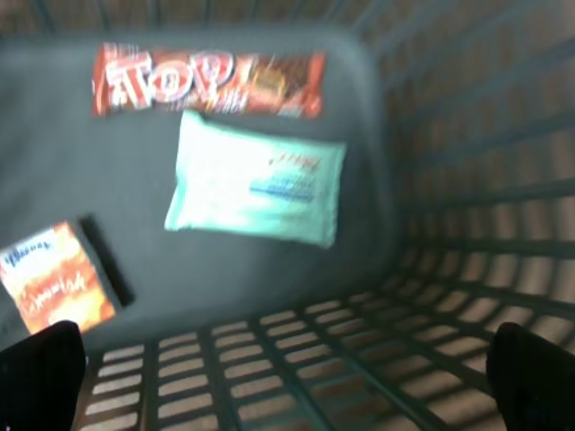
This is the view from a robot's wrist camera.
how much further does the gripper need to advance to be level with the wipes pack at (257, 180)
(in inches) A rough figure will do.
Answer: Approx. 9 in.
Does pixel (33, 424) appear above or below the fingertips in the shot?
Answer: Below.
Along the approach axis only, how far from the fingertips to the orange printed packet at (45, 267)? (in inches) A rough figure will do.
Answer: Approx. 6 in.
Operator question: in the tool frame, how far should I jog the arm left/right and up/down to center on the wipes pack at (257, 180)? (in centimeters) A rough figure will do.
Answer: Left 2 cm and down 6 cm.
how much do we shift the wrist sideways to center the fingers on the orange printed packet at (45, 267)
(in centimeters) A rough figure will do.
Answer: Left 15 cm.
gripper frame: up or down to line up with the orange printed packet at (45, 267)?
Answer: Down.
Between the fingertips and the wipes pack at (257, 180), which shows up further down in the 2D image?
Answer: The fingertips.
